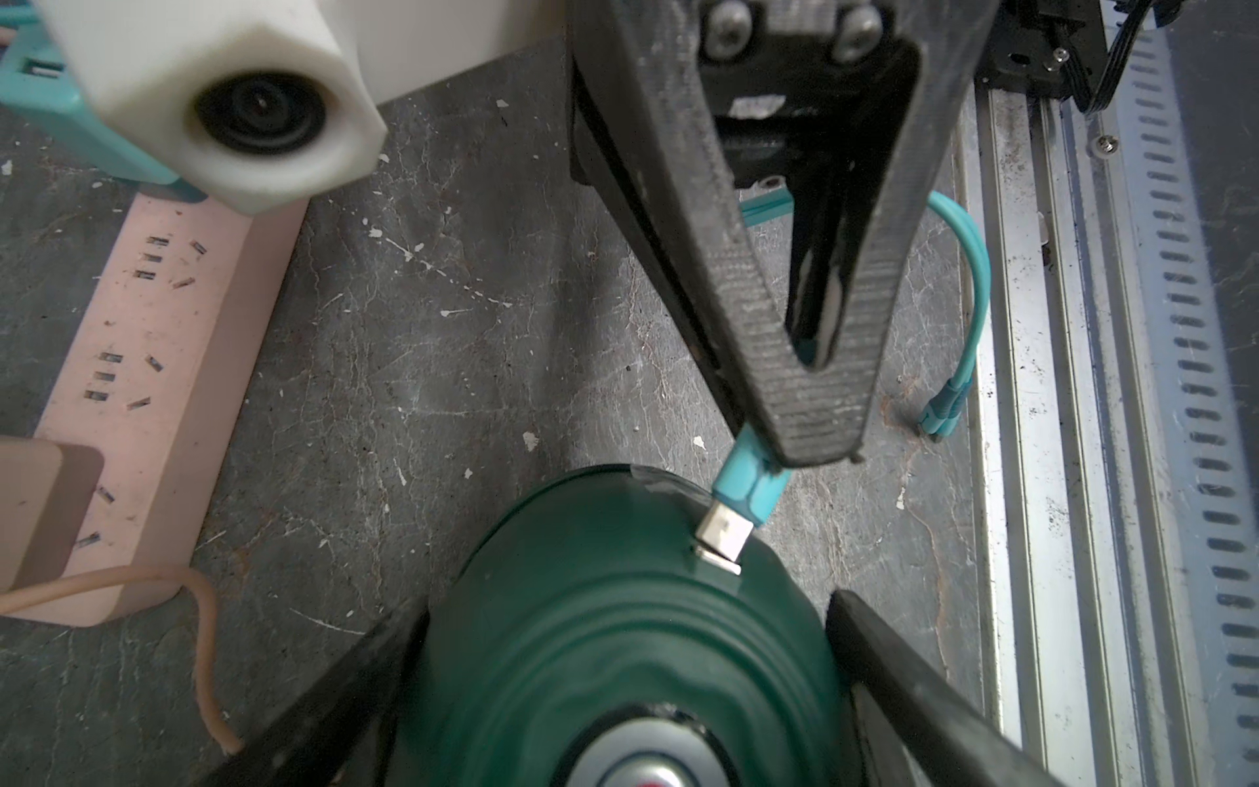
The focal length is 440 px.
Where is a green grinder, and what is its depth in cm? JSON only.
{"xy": [614, 662], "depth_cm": 6.5}
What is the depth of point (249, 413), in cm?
17.7
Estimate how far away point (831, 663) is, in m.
0.08
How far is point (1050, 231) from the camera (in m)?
0.23
